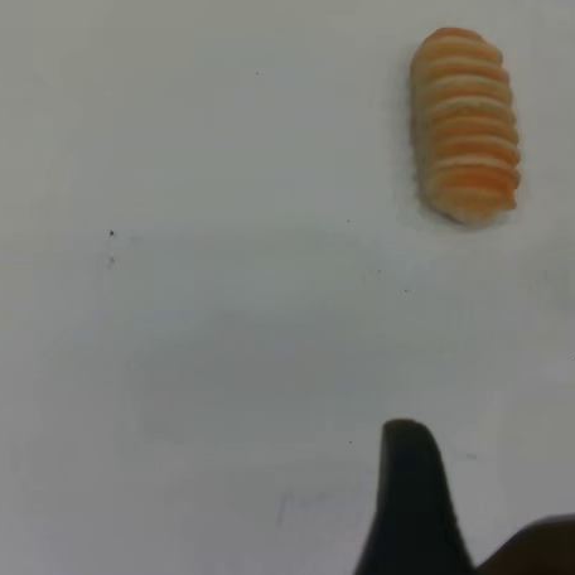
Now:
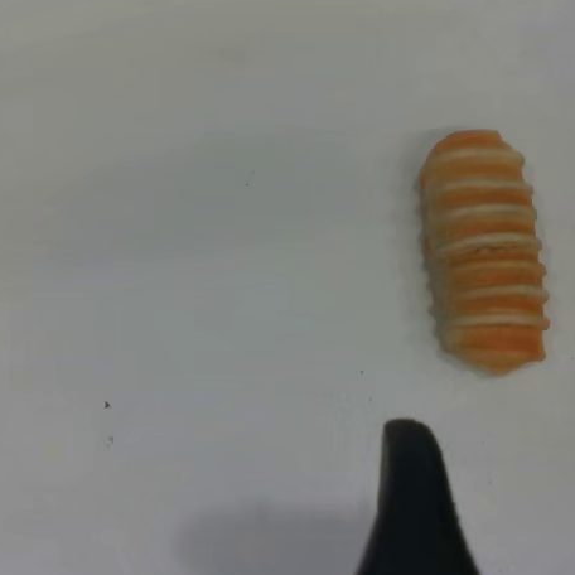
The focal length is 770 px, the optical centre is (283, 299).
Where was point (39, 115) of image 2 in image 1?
[78, 11]
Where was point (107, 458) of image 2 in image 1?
[108, 277]
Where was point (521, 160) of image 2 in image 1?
[500, 56]
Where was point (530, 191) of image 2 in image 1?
[507, 76]
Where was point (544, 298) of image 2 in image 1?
[516, 156]
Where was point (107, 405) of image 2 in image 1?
[112, 233]
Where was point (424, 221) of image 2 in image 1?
[412, 104]
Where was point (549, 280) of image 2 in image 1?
[522, 159]
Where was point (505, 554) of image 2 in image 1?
[473, 375]
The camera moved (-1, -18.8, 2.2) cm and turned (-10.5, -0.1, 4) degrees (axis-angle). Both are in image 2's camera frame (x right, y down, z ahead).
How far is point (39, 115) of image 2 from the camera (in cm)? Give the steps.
In image 1: (78, 11)
Lens distortion: small
Without the rotation = (78, 11) rotated by (10.5, 0.1, -4) degrees = (34, -146)
Parallax in y = -146 - 115 = -261 px
Pixels from centre = -146 - 299 = -445 px
Depth = (focal length · move down - pixels from centre · move ahead) / parallax = (770 · (-18.8) - (-445) · 2.2) / (-261) = (-14476 - (-979)) / (-261) = -13497 / (-261) = 51.7 cm
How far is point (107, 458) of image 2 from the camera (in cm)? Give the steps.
In image 1: (108, 277)
Lens distortion: small
Without the rotation = (108, 277) rotated by (10.5, 0.1, -4) degrees = (100, 146)
Parallax in y = 146 - 458 = -312 px
Pixels from centre = 146 - 299 = -153 px
Depth = (focal length · move down - pixels from centre · move ahead) / parallax = (770 · (-18.8) - (-153) · 2.2) / (-312) = (-14476 - (-336.6)) / (-312) = -14139.4 / (-312) = 45.3 cm
